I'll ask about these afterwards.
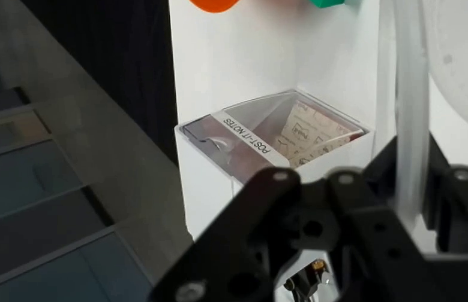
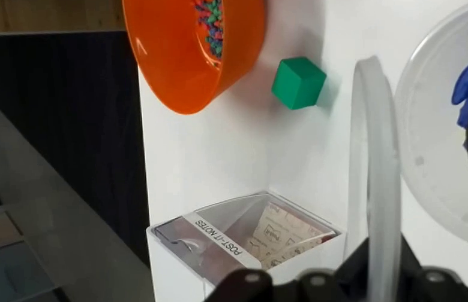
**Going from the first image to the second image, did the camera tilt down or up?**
up

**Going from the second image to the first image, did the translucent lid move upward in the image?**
yes

